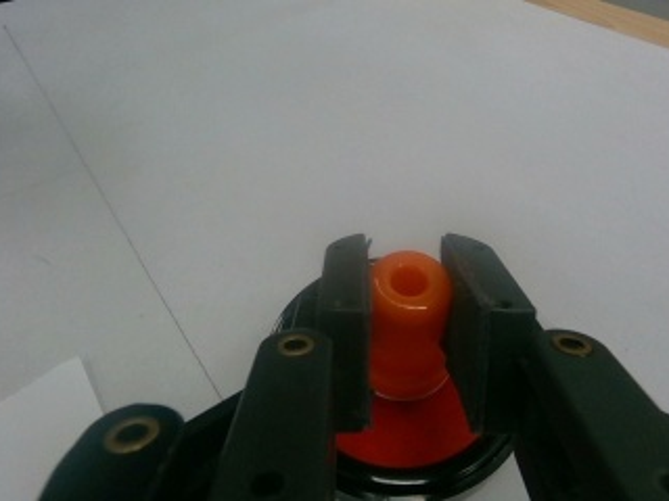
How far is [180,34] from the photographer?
0.963ft

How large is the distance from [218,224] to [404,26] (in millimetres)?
196

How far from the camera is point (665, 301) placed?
0.443ft

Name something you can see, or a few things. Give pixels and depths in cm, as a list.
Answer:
- orange knob (408, 314): 8.6 cm

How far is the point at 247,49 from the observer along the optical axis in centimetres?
27.6

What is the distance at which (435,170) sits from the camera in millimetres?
187

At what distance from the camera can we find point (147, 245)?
169mm

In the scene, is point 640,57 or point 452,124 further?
point 640,57

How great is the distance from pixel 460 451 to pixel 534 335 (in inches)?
1.66

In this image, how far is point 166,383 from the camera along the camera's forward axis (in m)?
0.131

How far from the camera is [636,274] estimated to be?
0.143 meters

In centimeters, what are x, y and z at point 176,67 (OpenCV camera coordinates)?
(-8.9, -10.4, 26.3)

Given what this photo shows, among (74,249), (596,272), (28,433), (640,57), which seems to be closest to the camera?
(28,433)

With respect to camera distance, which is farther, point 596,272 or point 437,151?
point 437,151

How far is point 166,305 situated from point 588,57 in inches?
10.06

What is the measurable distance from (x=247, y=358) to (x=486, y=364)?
8.0 cm

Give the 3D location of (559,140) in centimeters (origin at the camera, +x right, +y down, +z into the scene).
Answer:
(10.0, -4.9, 19.5)

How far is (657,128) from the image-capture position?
19.8 cm
